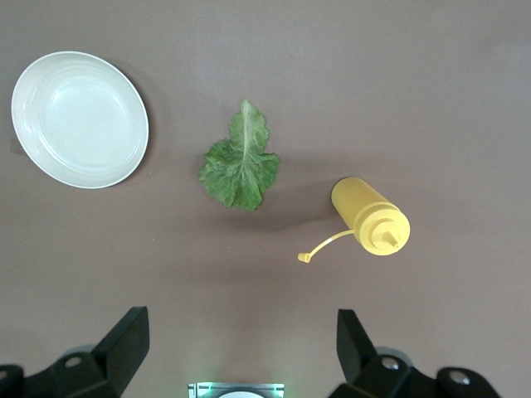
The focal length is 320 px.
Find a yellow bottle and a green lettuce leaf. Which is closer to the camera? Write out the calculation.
Yellow bottle: at (377, 223), depth ≈ 37.5 cm
Green lettuce leaf: at (238, 172), depth ≈ 50.9 cm
Depths: 37.5 < 50.9
Answer: yellow bottle
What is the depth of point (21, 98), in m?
0.467
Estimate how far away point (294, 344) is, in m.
0.631
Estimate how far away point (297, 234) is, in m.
0.561
